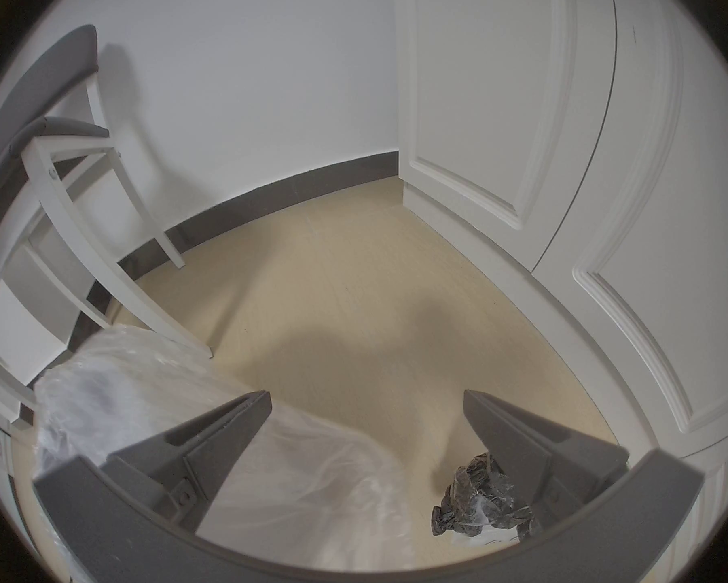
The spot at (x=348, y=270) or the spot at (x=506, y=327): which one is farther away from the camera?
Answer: The spot at (x=348, y=270).
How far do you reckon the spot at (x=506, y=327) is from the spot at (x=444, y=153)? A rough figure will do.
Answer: 34 centimetres.
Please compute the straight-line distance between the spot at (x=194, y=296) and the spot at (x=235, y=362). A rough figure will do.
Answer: 24 centimetres.
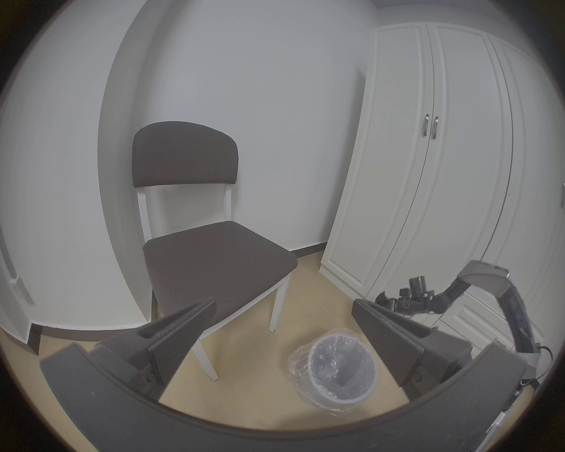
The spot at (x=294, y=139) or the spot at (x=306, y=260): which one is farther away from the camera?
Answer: The spot at (x=306, y=260).
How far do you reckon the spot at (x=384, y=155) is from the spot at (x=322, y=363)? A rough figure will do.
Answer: 94 centimetres.
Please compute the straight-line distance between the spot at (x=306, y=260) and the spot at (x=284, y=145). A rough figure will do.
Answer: 89 centimetres.
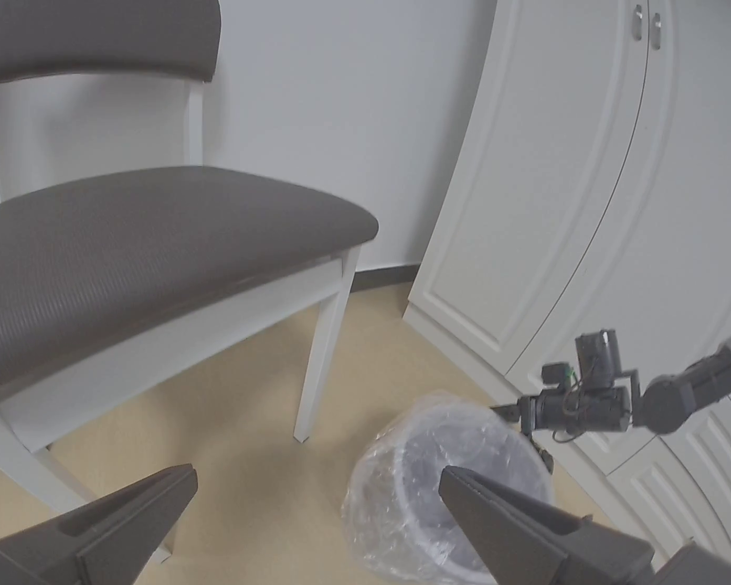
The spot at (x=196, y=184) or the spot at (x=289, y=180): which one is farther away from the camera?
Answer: The spot at (x=289, y=180).
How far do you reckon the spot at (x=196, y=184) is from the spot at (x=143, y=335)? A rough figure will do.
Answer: 21 centimetres.
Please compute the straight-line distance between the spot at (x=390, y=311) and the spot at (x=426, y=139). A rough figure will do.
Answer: 63 centimetres.
